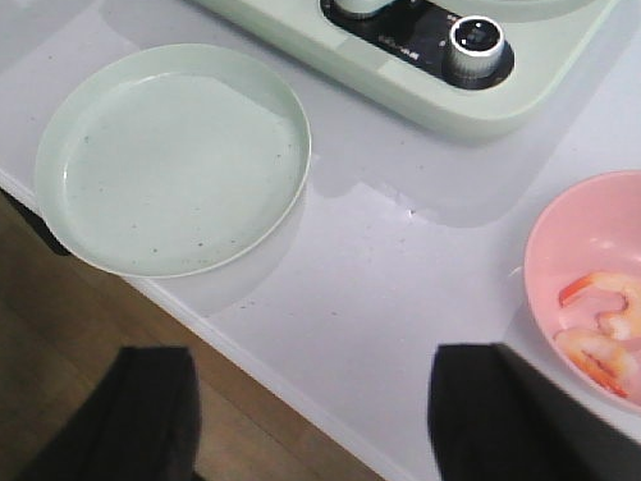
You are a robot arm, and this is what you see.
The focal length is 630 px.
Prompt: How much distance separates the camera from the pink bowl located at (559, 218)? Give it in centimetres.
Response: 35 cm

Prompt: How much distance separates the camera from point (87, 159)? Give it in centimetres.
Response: 44 cm

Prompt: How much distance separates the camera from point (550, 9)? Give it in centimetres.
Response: 40 cm

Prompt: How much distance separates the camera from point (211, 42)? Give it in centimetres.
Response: 48 cm

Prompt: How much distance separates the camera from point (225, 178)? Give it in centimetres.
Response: 42 cm

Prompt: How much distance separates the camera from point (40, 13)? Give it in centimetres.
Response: 51 cm

